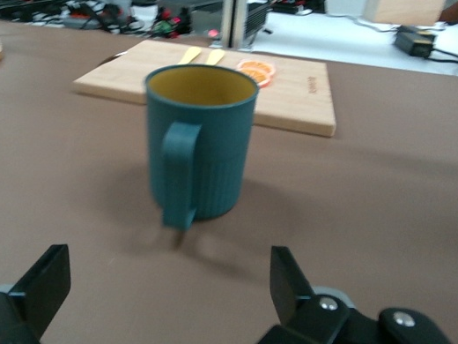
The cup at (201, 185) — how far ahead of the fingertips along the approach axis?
The cup at (201, 185) is 73 mm ahead.

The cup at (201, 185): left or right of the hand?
Confirmed: right.

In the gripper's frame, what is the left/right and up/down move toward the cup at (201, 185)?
Shift 17 mm right and 22 mm up.

